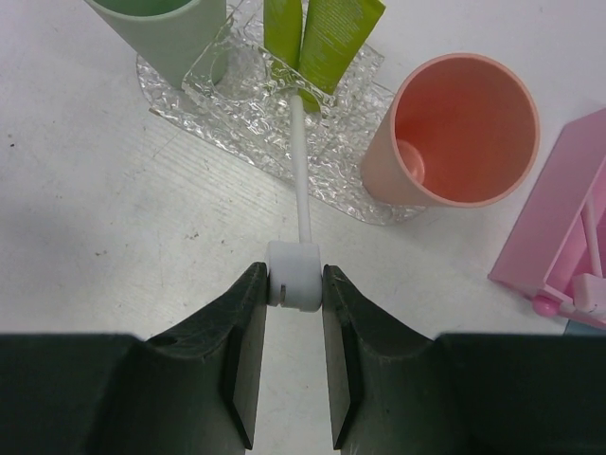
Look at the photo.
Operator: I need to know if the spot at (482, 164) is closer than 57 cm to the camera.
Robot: Yes.
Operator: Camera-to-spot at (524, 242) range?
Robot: Approximately 31.6 cm.
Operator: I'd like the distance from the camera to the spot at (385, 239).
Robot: Approximately 33.5 cm.
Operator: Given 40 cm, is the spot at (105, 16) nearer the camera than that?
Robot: Yes.
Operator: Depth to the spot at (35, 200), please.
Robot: Approximately 31.6 cm.
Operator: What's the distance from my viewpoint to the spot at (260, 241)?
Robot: Approximately 32.8 cm.
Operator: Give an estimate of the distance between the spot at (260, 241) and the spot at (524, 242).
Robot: Approximately 22.6 cm.
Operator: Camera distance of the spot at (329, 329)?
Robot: Approximately 11.1 cm.
